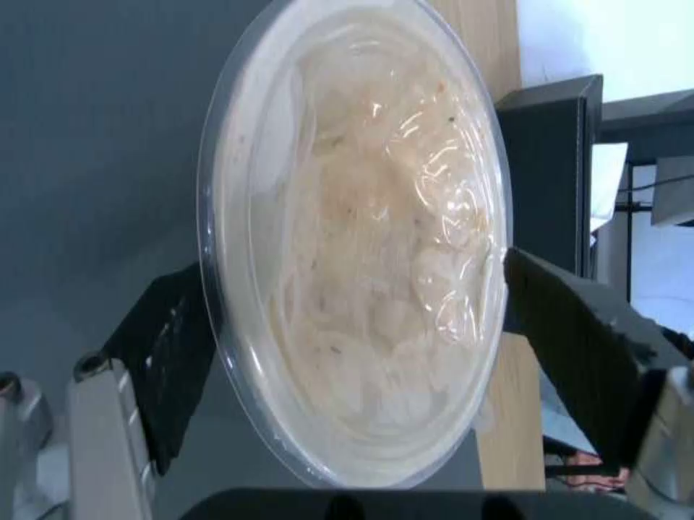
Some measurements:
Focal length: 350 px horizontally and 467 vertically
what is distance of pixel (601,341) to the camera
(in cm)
8.3cm.

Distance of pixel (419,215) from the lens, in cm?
17.8cm.

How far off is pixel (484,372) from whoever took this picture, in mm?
211mm.

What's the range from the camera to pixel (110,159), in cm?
12.0cm.

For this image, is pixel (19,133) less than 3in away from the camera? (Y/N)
N.

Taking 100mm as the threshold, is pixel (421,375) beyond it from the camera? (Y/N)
Y.

